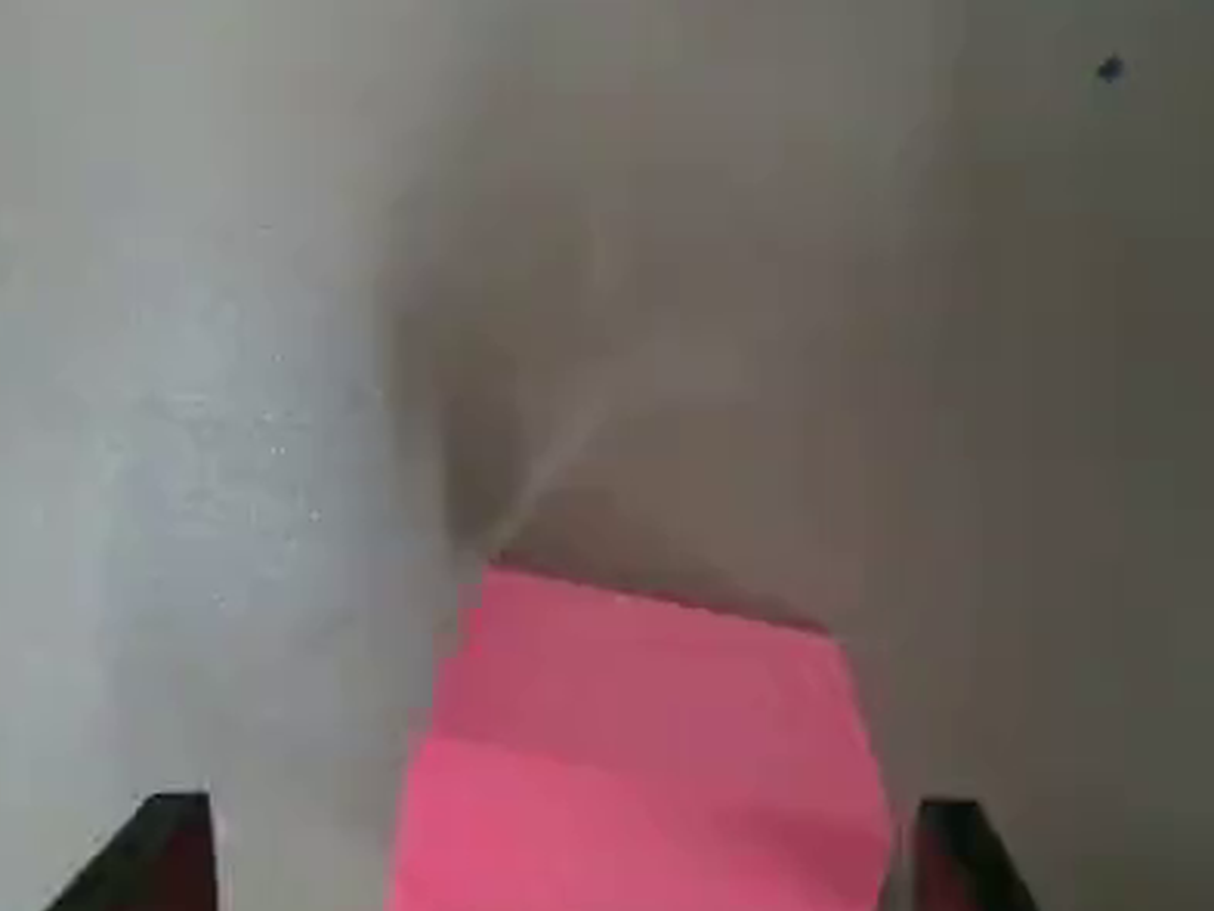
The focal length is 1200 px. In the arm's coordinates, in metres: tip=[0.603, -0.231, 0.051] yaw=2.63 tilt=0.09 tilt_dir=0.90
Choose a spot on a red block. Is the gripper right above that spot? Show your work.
Red block: pixel (634, 860)
Spot straight below the gripper: (572, 816)
Gap right in the picture ≈ 0.010 m
Gap up in the picture ≈ 0.003 m
Picture right, in the arm's axes = (cos(yaw), sin(yaw)) = (cos(2.63), sin(2.63)) = (-0.872, 0.490)
Picture up, in the arm's axes = (-sin(yaw), cos(yaw)) = (-0.490, -0.872)
Move = gap right · picture right + gap up · picture up = 0.010 · (-0.872, 0.490) + 0.003 · (-0.490, -0.872) = (-0.010, 0.002) m
New position = tip + move = (0.603, -0.231) + (-0.010, 0.002) = (0.593, -0.229) m
Distance to move = √((-0.010)² + 0.002²) = 0.010 m
Lined up (within 0.02 m)? 0.010 < 0.02, so yes
